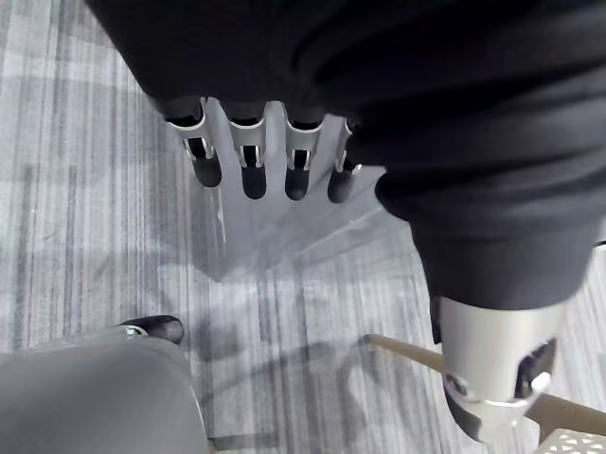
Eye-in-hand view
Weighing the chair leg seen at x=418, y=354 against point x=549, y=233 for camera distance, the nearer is point x=549, y=233.
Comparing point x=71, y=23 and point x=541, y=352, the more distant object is point x=71, y=23.
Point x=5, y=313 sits 44.7 centimetres from the camera.
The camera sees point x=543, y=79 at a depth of 3.9 centimetres.
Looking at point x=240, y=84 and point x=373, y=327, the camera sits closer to point x=240, y=84.
